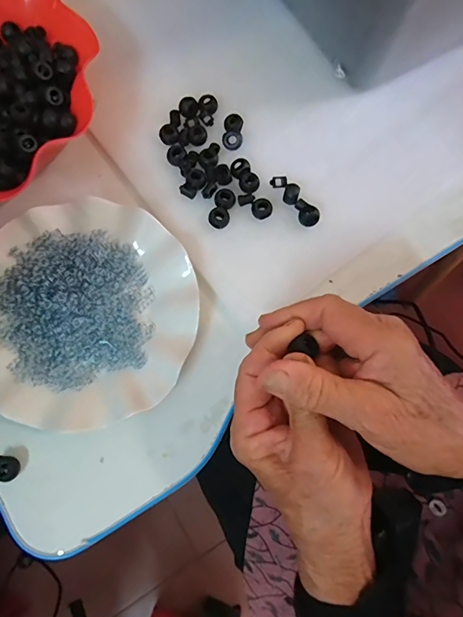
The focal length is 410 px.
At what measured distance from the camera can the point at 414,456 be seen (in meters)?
0.21

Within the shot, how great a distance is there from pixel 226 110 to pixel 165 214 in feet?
0.39

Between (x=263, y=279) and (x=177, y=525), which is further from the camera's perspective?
(x=177, y=525)

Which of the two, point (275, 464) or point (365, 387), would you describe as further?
point (275, 464)

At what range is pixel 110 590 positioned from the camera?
888 mm

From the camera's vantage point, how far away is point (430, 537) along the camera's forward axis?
13.04 inches

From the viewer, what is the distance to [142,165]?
1.208ft

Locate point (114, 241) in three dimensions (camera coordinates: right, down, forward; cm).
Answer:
(-9.9, -5.6, 34.6)

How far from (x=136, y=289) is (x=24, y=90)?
0.19 metres

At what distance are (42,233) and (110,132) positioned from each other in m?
0.12

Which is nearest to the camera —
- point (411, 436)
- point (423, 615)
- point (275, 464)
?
point (411, 436)

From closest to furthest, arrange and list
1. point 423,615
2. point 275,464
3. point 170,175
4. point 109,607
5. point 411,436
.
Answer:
point 411,436
point 275,464
point 423,615
point 170,175
point 109,607

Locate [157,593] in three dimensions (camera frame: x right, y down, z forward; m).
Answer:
(-0.158, 0.608, 0.890)

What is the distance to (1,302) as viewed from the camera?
1.062 ft

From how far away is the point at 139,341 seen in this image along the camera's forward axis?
0.33 metres

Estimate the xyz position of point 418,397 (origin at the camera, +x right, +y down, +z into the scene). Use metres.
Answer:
(0.094, 0.045, 0.209)

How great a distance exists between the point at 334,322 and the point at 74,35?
1.084 ft

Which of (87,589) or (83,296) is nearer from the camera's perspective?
(83,296)

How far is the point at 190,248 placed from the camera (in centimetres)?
35.2

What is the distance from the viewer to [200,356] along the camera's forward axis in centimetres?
34.0

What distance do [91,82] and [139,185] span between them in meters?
0.12

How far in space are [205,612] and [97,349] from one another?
0.78 meters

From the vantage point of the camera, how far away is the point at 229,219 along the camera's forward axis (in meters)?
0.35
